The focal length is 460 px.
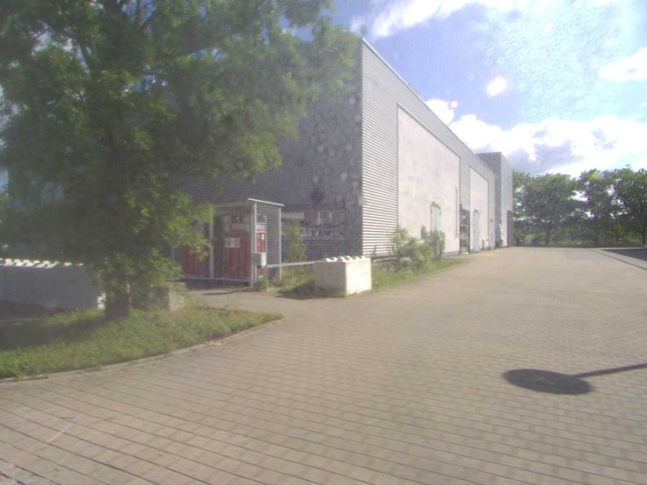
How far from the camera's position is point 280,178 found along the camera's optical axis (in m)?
19.4

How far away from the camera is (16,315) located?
8.14 metres

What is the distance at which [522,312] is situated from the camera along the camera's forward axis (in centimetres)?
896

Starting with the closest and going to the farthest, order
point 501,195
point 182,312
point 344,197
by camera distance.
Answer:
point 182,312 → point 344,197 → point 501,195

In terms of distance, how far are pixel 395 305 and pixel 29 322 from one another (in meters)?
6.66

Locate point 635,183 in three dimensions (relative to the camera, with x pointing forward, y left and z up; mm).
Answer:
(81804, -51864, 9544)

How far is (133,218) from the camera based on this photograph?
599 centimetres

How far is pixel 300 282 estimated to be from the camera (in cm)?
1227

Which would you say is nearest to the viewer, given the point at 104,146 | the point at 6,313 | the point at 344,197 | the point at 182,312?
the point at 104,146

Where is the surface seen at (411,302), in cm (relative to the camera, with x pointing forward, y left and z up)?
(988, -182, -121)

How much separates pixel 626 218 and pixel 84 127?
8858 centimetres

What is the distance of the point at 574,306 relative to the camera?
9.97 m

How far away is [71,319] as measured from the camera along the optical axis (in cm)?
749

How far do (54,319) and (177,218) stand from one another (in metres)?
2.85

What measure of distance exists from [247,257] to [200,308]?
12.6ft

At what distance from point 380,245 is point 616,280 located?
8152mm

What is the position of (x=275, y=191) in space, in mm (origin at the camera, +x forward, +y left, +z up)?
(19513, 2102, 2106)

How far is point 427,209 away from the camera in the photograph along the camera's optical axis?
27.2m

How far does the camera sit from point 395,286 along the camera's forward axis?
1270 cm

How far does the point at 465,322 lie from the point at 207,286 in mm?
7133

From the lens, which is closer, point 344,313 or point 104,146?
point 104,146

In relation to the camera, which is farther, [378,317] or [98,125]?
[378,317]

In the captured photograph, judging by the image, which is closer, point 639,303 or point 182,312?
point 182,312
